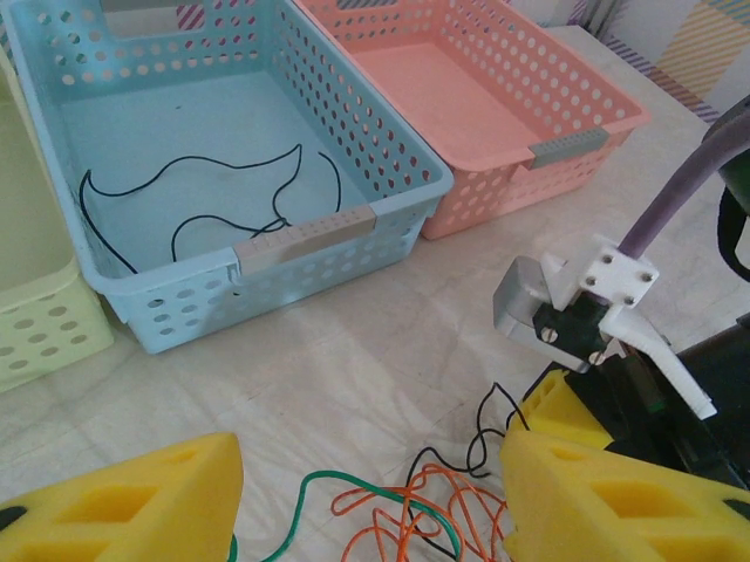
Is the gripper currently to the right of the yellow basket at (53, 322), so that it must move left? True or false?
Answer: True
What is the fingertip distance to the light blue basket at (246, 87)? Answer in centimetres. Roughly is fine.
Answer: That's about 43 centimetres.
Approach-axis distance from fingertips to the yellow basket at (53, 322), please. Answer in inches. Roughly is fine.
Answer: 5 inches or so.
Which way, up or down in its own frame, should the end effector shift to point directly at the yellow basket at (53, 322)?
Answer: It's down in the gripper's frame.
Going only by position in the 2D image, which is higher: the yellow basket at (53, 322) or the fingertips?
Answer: The yellow basket at (53, 322) is higher in the 2D image.
